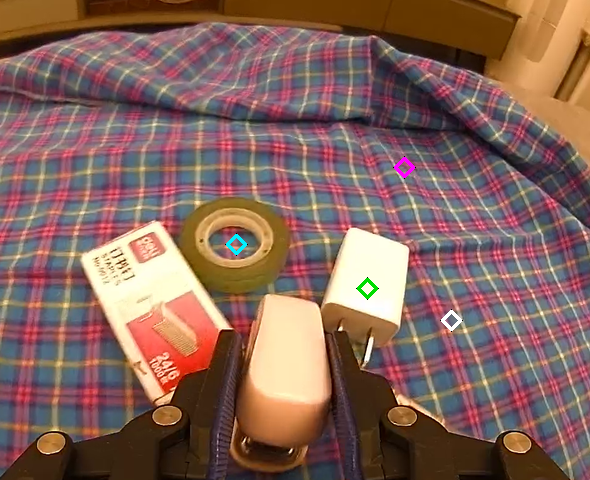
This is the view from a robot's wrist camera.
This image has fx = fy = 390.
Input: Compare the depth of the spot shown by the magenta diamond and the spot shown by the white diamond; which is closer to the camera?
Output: the spot shown by the white diamond
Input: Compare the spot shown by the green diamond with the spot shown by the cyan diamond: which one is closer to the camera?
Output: the spot shown by the green diamond
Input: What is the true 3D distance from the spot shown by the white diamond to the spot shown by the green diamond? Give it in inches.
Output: around 2.1 inches
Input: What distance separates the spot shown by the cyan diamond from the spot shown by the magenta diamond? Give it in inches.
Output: around 4.8 inches
